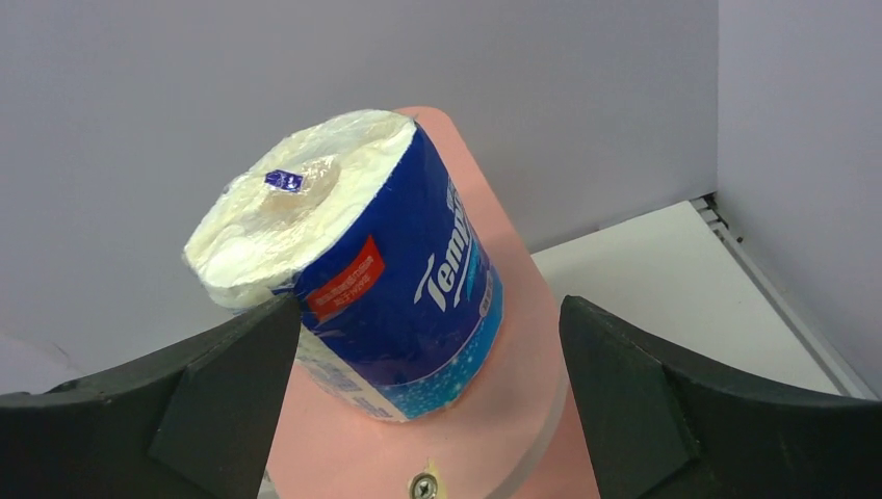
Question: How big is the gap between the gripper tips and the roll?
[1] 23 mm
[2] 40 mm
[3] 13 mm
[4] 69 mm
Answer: 2

